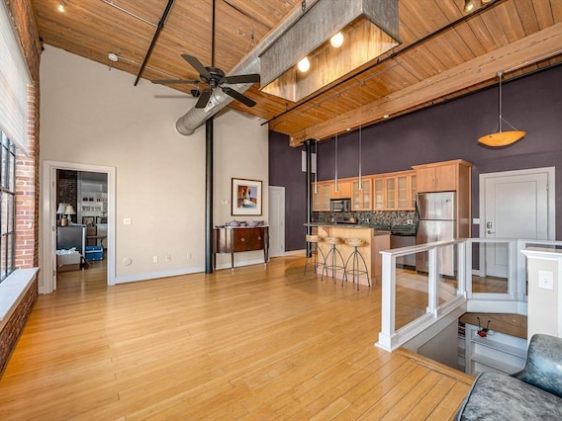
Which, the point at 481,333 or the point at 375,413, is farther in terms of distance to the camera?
the point at 481,333

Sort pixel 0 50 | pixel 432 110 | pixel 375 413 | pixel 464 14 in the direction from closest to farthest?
1. pixel 375 413
2. pixel 0 50
3. pixel 464 14
4. pixel 432 110

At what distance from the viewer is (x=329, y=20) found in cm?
234

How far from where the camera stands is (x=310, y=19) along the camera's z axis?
8.47ft

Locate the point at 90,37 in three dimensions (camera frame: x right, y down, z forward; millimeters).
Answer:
(-2843, -2598, 4082)

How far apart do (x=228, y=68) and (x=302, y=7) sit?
7.54 feet

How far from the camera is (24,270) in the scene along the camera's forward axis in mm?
3602

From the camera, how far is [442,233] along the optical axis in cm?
514

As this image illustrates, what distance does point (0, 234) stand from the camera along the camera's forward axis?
2.91m

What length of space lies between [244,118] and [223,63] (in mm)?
2208

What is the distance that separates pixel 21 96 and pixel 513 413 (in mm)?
5253

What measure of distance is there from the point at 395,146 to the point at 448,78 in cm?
232

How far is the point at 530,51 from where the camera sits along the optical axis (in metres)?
3.53

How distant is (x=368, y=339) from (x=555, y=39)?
179 inches

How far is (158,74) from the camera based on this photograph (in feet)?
16.4

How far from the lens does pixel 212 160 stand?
584 centimetres

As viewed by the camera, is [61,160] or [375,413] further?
[61,160]

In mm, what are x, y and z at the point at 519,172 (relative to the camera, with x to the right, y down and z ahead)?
(4331, -689, 4641)

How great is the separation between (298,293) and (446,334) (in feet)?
6.99

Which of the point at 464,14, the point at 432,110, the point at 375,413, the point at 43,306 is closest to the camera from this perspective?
the point at 375,413

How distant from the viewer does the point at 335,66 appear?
2.94m

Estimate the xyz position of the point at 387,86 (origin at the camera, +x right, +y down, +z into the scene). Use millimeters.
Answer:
(2038, -2373, 4996)
